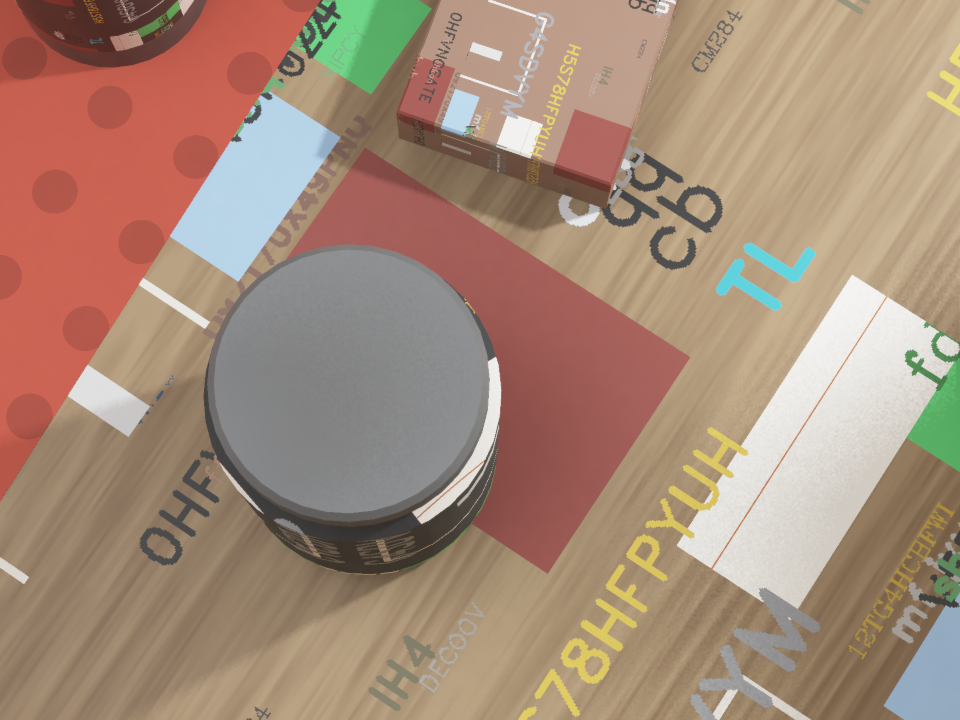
depth reading for the jar at (x=356, y=407) (cm): 55.4
distance camera to pixel (x=225, y=320) (cm): 56.0
pixel (x=659, y=17) camera distance (cm): 66.9
farther from viewpoint pixel (x=830, y=684) vs pixel (x=471, y=329): pixel (x=830, y=684)
line length pixel (x=830, y=684) to the jar at (x=356, y=407) (cm): 19.6
pixel (x=153, y=13) depth (cm): 66.3
depth to pixel (x=520, y=622) (cm): 65.9
